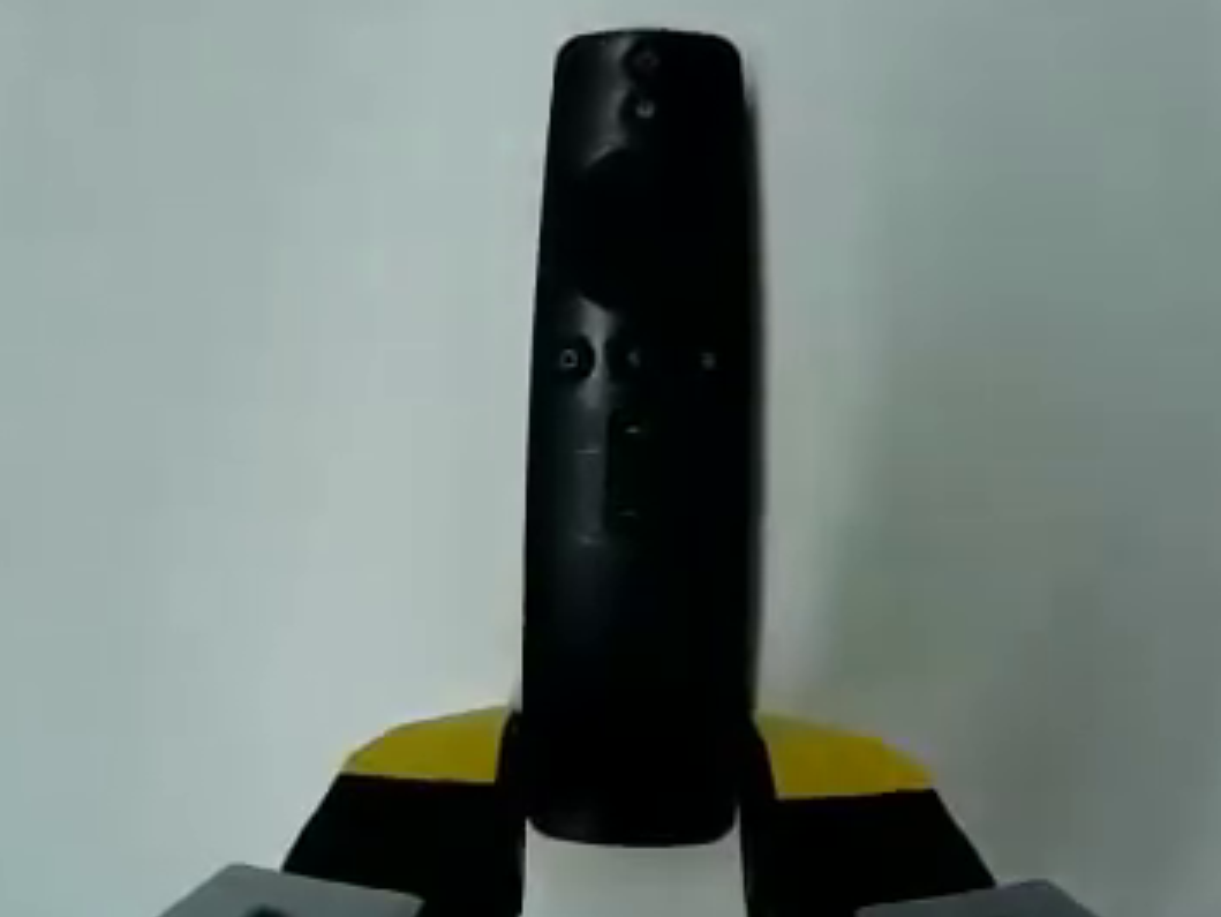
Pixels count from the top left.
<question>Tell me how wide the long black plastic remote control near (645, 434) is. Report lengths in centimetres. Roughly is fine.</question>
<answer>4</answer>
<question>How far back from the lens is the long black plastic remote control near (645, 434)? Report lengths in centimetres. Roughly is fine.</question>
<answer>11</answer>
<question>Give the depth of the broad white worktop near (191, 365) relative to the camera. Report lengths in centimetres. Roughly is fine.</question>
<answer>14</answer>
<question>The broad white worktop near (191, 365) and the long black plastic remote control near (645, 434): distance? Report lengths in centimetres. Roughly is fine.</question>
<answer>11</answer>
